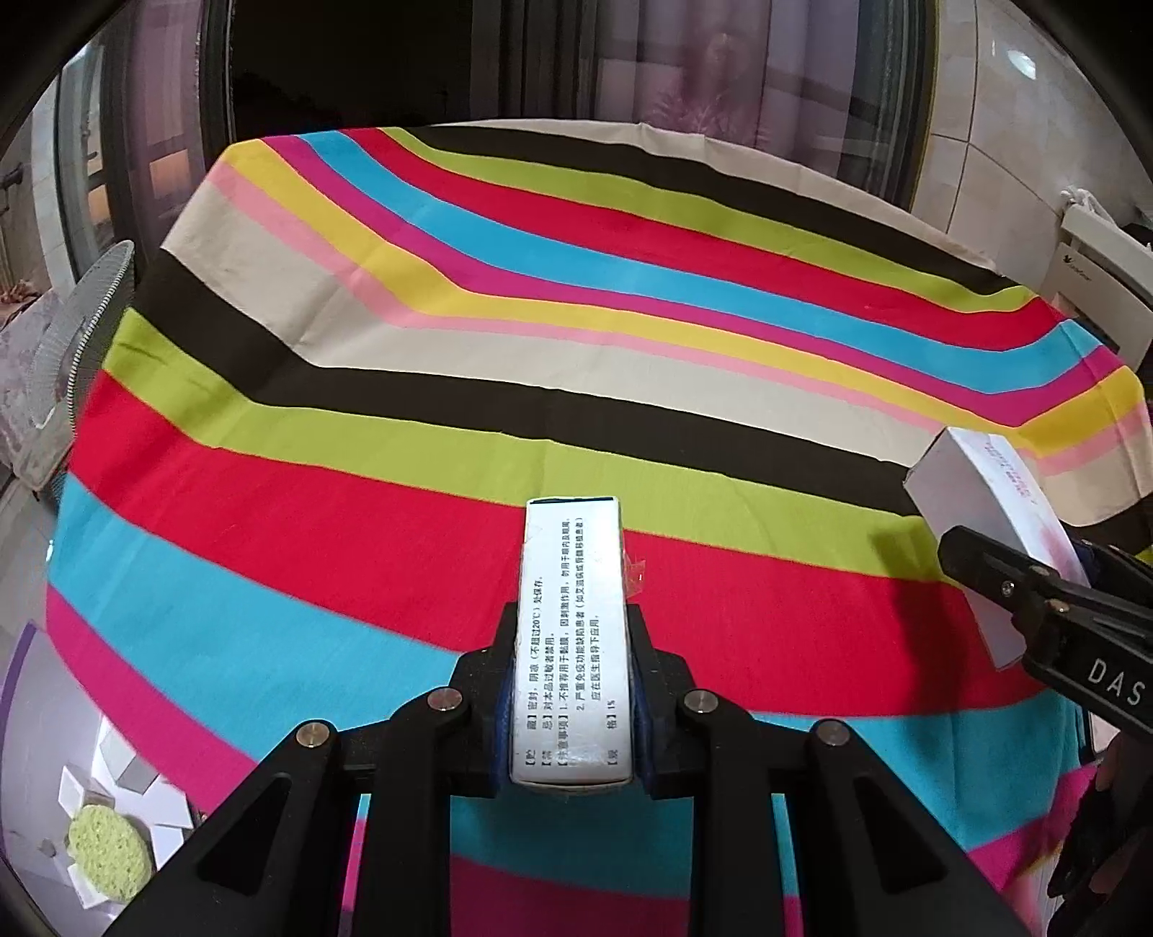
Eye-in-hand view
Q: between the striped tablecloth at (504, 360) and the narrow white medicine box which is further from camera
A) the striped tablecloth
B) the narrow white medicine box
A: A
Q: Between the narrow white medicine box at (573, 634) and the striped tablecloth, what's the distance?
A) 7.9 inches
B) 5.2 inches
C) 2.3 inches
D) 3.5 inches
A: A
